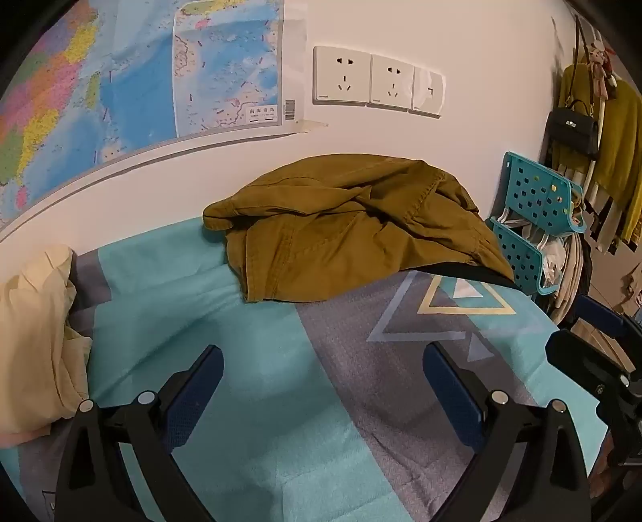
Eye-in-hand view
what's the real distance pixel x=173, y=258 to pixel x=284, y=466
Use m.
0.29m
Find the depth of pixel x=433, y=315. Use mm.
246mm
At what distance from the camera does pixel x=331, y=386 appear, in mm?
189mm
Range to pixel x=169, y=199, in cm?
28cm
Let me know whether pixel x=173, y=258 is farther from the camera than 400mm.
No
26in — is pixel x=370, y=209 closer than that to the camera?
Yes
